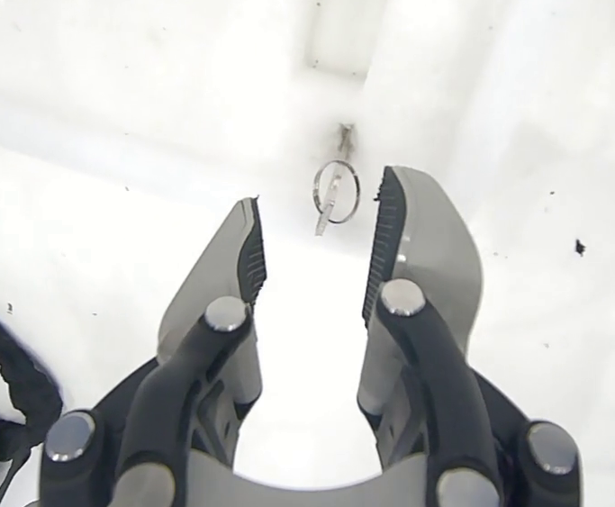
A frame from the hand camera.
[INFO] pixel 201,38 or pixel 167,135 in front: pixel 201,38
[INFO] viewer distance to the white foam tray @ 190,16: 13.4 centimetres
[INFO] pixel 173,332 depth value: 9.3 centimetres
